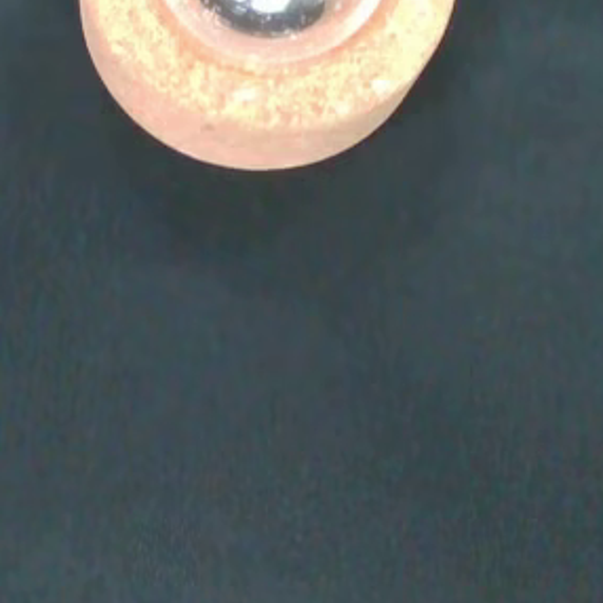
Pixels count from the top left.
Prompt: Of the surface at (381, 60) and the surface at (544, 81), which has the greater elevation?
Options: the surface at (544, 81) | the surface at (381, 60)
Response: the surface at (381, 60)

